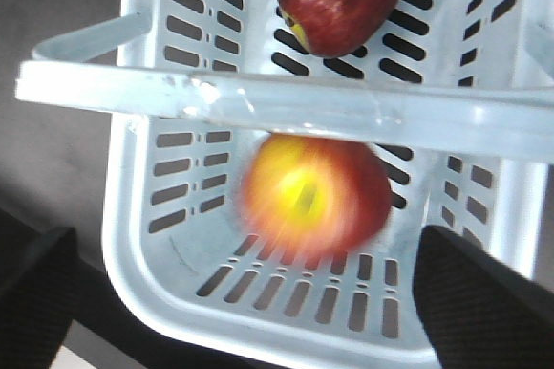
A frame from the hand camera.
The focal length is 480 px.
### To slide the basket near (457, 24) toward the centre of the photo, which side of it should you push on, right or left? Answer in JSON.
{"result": "right"}

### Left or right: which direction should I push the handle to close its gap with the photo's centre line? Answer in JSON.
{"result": "left"}

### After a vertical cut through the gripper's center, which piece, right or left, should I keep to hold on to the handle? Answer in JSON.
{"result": "right"}

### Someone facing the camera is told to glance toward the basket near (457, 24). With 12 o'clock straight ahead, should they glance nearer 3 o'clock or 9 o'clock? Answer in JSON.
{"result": "9 o'clock"}

